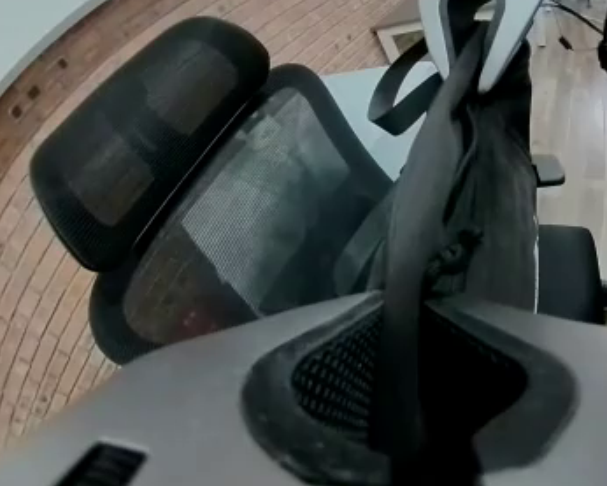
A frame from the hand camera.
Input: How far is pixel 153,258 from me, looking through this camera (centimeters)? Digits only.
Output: 34.2
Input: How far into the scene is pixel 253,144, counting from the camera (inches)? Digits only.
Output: 15.7
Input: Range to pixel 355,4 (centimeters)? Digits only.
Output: 95.5
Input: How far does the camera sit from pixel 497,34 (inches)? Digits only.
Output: 4.2
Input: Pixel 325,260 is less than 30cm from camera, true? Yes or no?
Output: no
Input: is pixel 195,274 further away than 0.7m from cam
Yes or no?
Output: no
